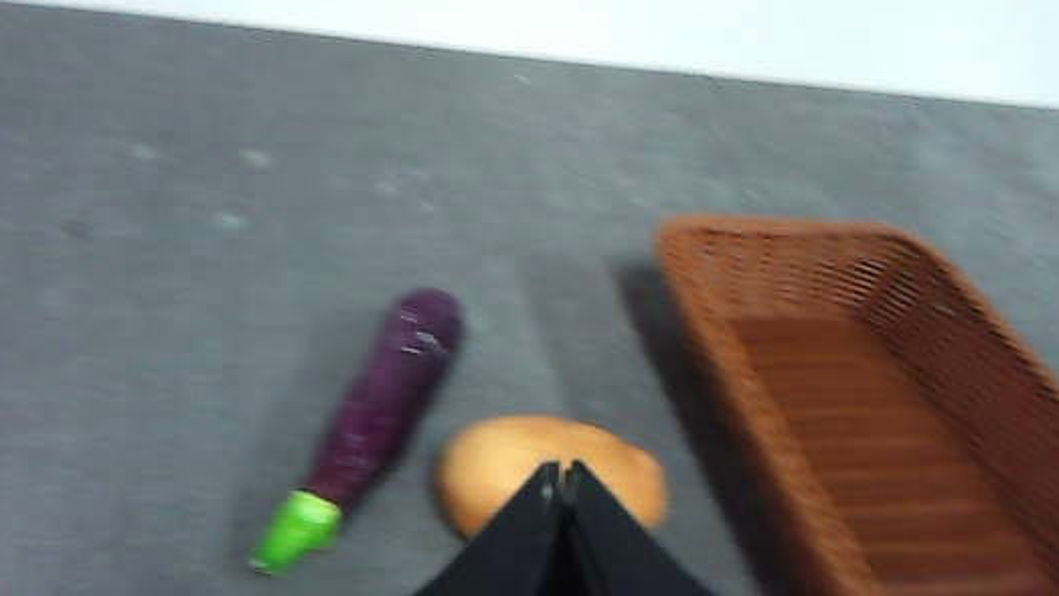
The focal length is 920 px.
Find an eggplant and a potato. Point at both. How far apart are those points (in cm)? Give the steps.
Eggplant: at (367, 420), depth ≈ 38.7 cm
Potato: at (495, 465), depth ≈ 36.3 cm
Difference in the image plane ≈ 5.7 cm
Depth difference = 38.7 - 36.3 = 2.4 cm
Straight-line distance = √(difference in the image plane² + depth difference²) = √(5.7² + 2.4²) = 6.2 cm
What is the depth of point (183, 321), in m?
0.456
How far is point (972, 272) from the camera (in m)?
0.703
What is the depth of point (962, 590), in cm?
43.7
